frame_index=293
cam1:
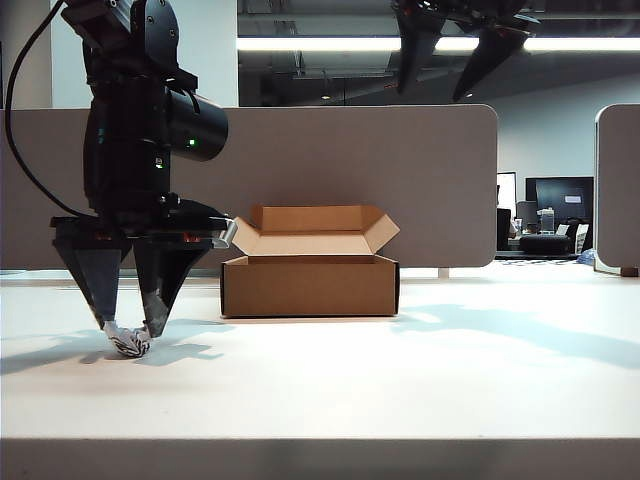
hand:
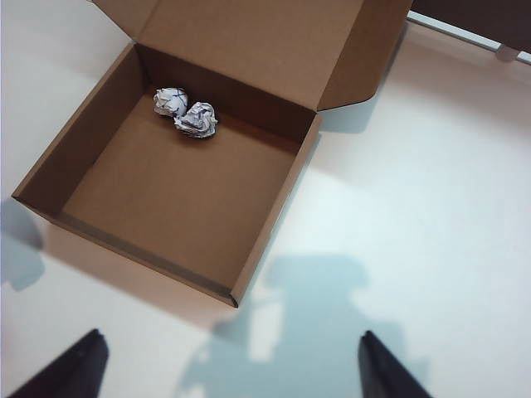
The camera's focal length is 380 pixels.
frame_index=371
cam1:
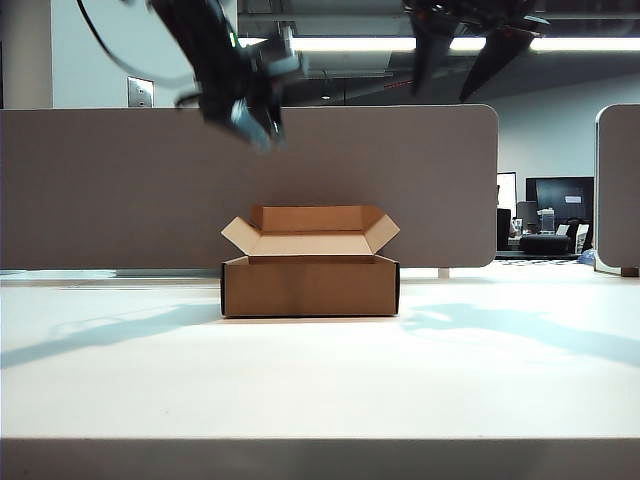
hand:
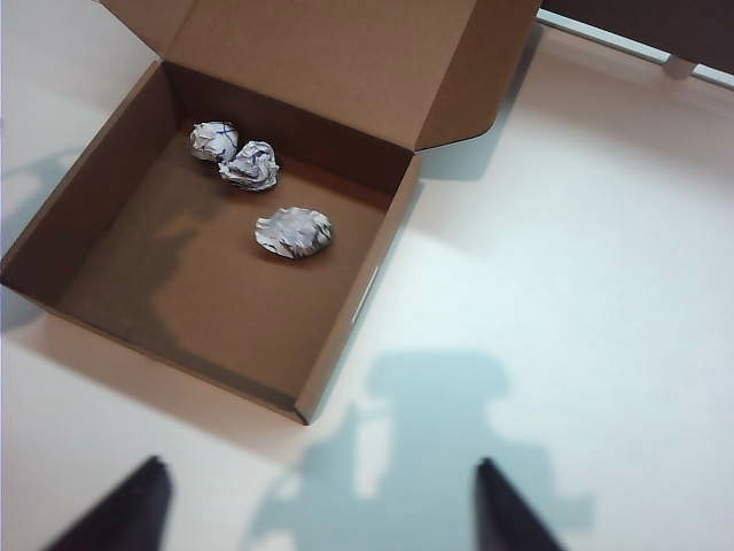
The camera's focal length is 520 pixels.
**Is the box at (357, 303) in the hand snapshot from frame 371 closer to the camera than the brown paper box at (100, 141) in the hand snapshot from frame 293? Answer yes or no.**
Yes

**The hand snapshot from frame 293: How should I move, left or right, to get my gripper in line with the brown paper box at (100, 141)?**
left

